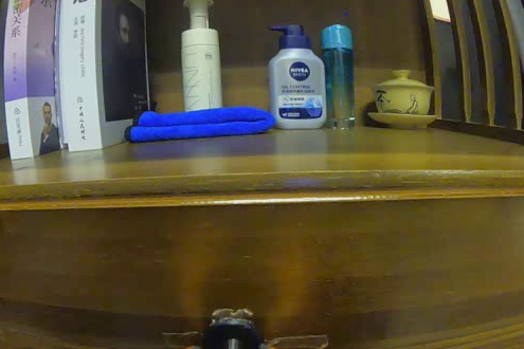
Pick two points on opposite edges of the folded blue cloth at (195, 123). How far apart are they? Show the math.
Actual size: about 13.1 cm
Opposite edges: (132, 128), (273, 118)
Apparent size = sqrt((273 - 132)^2 + (128 - 118)^2) = 141 px
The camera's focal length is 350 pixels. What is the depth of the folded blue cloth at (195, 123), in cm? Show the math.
Distance from the camera = focal length * actual size / apparent size = 350 * 13.1 / 141 = 32.5 cm
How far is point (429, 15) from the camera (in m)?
0.349
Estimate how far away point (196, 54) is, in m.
0.337
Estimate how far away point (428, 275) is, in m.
0.131
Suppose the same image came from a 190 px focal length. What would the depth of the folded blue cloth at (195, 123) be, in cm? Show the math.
Distance from the camera = focal length * actual size / apparent size = 190 * 13.1 / 141 = 17.7 cm
